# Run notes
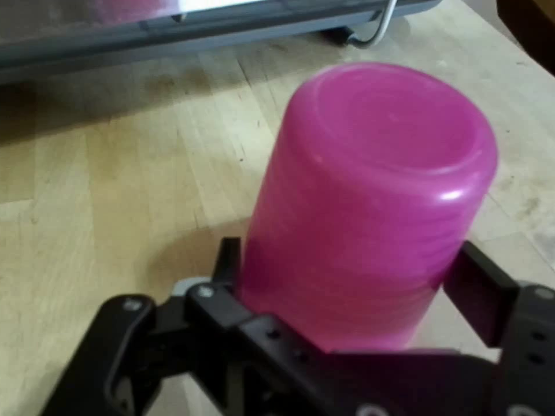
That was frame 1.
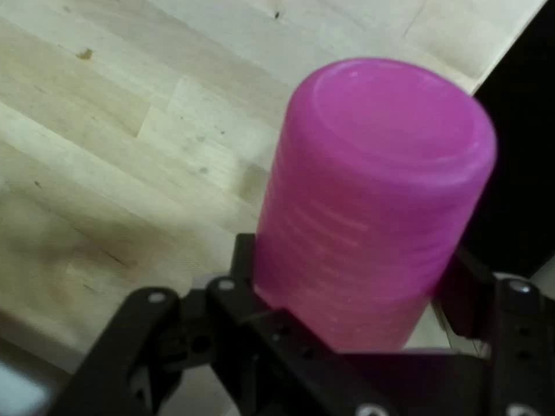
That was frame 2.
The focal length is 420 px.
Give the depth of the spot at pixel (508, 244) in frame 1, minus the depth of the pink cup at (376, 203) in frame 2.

8.7 cm

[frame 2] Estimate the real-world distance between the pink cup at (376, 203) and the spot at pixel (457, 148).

2.7 cm

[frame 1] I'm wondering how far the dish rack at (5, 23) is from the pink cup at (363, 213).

14.7 cm

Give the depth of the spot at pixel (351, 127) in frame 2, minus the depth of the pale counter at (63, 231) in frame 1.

-6.1 cm

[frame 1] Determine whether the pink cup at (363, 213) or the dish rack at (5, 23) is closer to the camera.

The pink cup

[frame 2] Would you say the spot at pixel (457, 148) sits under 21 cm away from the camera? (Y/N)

Y

